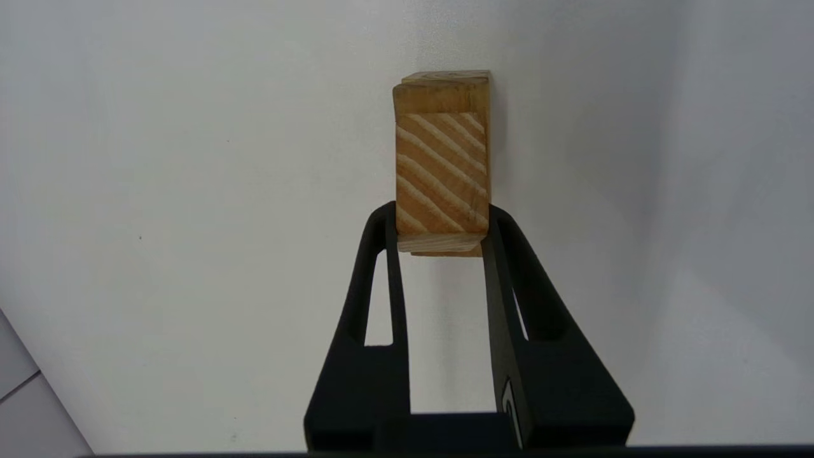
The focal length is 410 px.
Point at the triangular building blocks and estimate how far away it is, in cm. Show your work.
Location: (442, 172)
Opposite edges: (396, 164), (489, 163)
Size in the image = √((489 − 396)² + (164 − 163)²) = 93 px
Actual size ≈ 2.5 cm
Distance = focal length × actual size ÷ size in the image = 410 × 2.5 ÷ 93 = 11.0 cm
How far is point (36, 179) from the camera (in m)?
0.227
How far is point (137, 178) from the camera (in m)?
0.212
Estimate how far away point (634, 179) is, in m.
0.163
